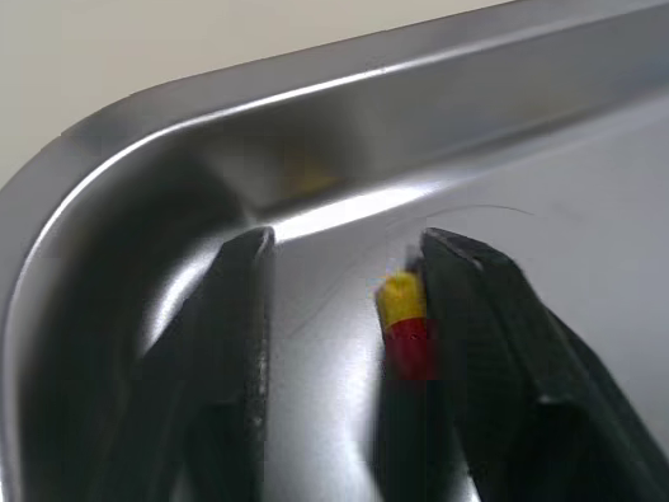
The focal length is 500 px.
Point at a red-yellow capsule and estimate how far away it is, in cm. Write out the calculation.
Position in the image: (399, 299)
Edge pixels: (396, 273), (412, 379)
Size in the image = √((412 - 396)² + (379 - 273)²) = 107 px
Physical size ≈ 2.0 cm
Distance = focal length × physical size / size in the image = 500 × 2.0 / 107 = 9.3 cm
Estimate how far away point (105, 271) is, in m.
0.085
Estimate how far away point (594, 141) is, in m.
0.123
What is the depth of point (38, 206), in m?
0.076
